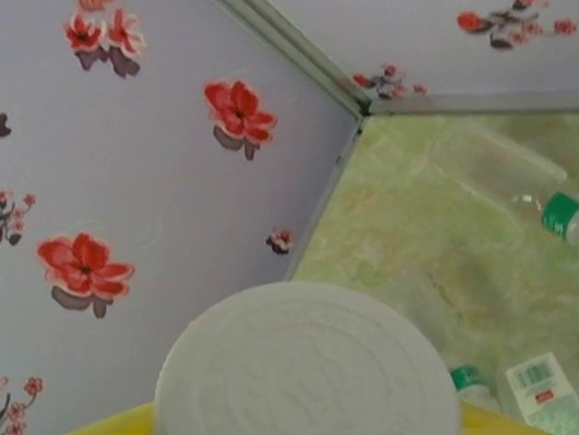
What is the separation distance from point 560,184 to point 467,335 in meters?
0.165

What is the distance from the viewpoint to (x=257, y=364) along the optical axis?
2.71 inches

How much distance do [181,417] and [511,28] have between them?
1.947 feet

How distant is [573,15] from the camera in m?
0.518

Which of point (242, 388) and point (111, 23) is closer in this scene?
point (242, 388)

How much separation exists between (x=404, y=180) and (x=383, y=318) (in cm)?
64.7

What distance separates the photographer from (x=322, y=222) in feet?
2.540

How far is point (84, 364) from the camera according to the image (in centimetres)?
69.9

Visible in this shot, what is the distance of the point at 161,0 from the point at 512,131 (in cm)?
42.6

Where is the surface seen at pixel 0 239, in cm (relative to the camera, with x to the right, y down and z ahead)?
(-30.9, 2.4, 62.7)

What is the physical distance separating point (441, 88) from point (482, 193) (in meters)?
0.188

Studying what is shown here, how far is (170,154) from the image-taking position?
0.725 m

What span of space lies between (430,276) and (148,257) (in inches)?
13.33

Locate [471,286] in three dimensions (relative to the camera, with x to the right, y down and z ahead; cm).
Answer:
(17.5, 6.6, 57.4)

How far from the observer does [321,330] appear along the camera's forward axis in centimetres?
7.2

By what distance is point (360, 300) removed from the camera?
0.075 metres

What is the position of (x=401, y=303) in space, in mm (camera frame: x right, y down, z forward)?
(117, 89, 624)

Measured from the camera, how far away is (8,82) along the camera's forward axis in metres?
0.608

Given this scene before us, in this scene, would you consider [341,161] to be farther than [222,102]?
Yes

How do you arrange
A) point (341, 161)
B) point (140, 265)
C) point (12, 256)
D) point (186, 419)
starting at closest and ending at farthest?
point (186, 419)
point (12, 256)
point (140, 265)
point (341, 161)

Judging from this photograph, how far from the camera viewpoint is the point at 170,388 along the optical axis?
0.219ft

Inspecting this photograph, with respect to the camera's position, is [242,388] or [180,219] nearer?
[242,388]

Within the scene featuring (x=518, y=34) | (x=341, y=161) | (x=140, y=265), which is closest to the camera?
(x=518, y=34)
